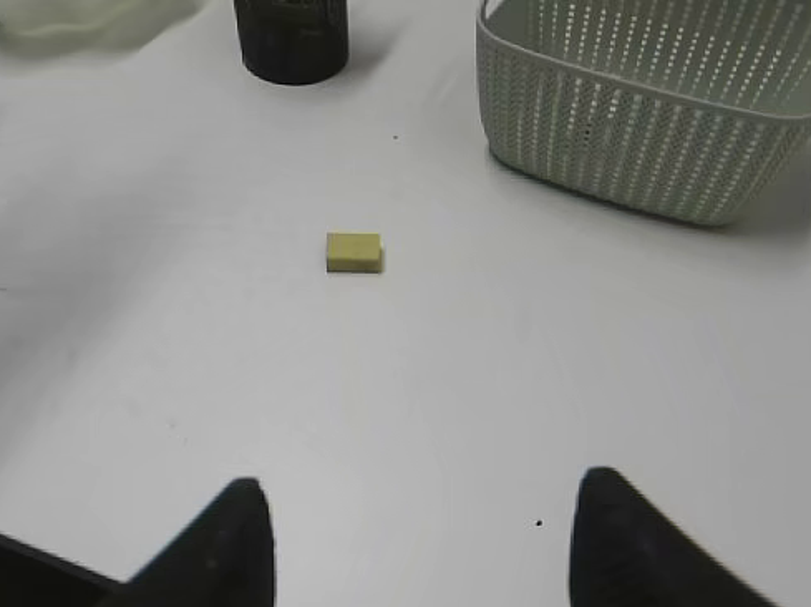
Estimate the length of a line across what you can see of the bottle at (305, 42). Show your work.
Real size ~ 7.3 cm
Edge pixels: (241, 42), (347, 42)
Size in the image = 347 - 241 = 106 px
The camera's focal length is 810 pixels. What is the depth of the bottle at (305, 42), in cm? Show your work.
Distance from the camera = focal length * real size / size in the image = 810 * 7.3 / 106 = 55.8 cm
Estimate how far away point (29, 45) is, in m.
0.583
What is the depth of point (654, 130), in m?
0.447
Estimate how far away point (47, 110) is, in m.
0.540
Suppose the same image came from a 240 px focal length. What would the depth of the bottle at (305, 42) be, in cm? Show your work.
Distance from the camera = focal length * real size / size in the image = 240 * 7.3 / 106 = 16.5 cm
